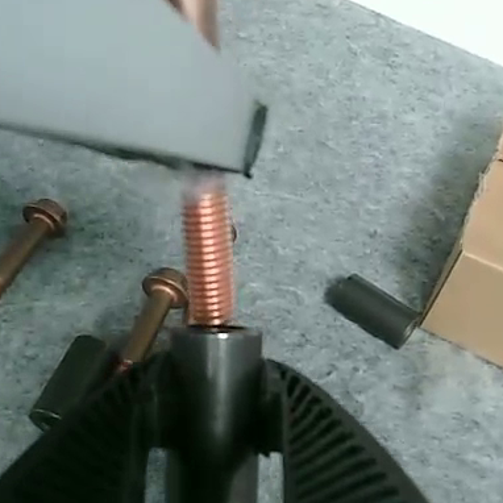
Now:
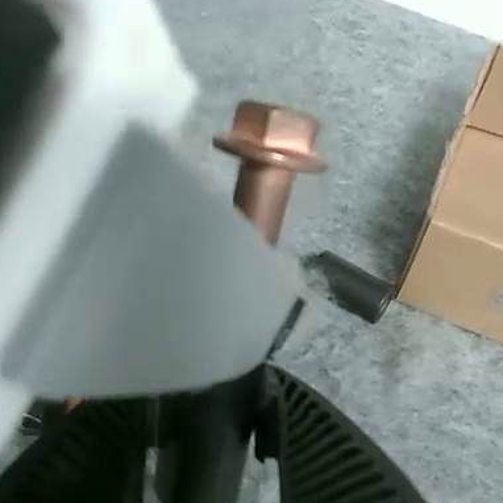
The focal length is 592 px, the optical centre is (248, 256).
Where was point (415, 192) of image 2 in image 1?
[442, 221]
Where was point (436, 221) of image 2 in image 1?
[466, 252]
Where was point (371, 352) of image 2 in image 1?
[394, 377]
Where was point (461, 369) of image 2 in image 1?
[482, 400]
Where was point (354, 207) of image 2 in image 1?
[383, 232]
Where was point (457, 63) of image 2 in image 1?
[487, 96]
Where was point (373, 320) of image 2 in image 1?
[396, 346]
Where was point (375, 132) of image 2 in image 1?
[406, 159]
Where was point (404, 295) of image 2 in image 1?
[429, 323]
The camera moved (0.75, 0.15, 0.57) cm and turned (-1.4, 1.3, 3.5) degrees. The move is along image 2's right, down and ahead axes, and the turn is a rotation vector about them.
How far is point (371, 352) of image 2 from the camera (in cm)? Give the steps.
In image 1: (394, 377)
Lens distortion: small
Corrected for the turn = (394, 377) rotated by (1.4, -1.3, -3.5) degrees = (386, 353)
Shift in x = 386 − 371 = 15 px
Pixels from centre = 386 − 248 = 138 px
Depth = (focal length × move right − pixels from centre × move ahead) ÷ shift = (592 × 0.75 − 138 × 0.57) ÷ 15 = (444 − 78.66) ÷ 15 = 365.34 ÷ 15 = 24.4 cm
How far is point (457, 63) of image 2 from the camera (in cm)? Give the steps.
In image 1: (487, 96)
Lens distortion: small
Corrected for the turn = (487, 96) rotated by (1.4, -1.3, -3.5) degrees = (463, 68)
Shift in x = 463 − 457 = 6 px, too small to triangulate
Depth by eye ≈ 41.6 cm
